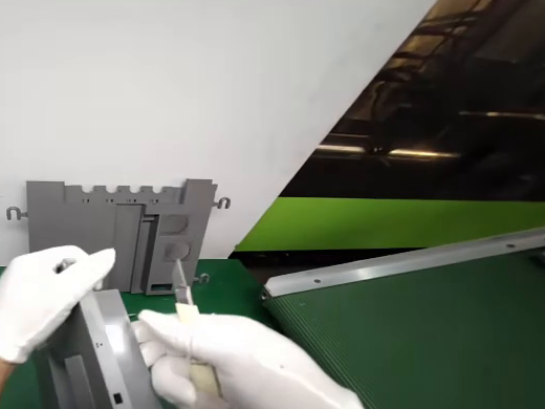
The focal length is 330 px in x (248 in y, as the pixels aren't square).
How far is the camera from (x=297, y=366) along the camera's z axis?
186mm

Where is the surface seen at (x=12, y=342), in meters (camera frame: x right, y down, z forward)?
(-0.161, 0.122, 0.167)

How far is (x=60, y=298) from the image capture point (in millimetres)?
190

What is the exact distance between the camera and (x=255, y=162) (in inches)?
30.30

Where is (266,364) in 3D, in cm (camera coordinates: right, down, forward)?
(0.2, 10.8, 17.7)

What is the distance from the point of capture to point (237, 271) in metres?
1.027

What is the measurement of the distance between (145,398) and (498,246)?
3.504 ft

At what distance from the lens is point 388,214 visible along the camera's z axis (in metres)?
1.648

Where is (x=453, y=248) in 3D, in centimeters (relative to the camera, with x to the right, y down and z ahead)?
(39.1, 15.3, 106.8)

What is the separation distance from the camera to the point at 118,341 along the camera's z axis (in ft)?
0.653

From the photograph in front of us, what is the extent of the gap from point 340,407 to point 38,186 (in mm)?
581

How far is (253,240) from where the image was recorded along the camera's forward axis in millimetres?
1455

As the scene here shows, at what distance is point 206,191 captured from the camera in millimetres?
744

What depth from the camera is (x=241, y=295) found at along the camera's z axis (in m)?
0.880

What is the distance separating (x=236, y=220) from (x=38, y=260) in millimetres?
685
